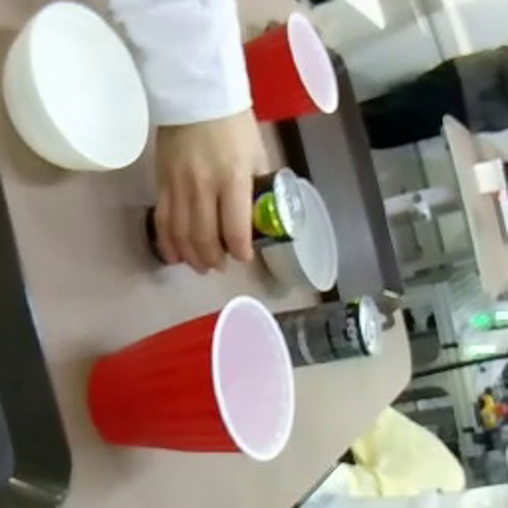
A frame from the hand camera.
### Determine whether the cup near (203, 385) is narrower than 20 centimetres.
yes

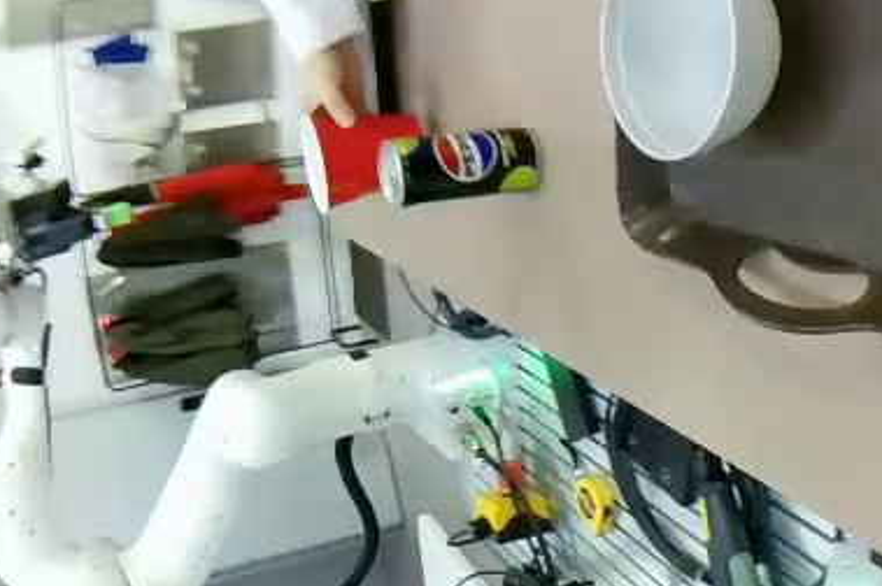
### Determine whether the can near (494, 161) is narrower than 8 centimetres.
yes

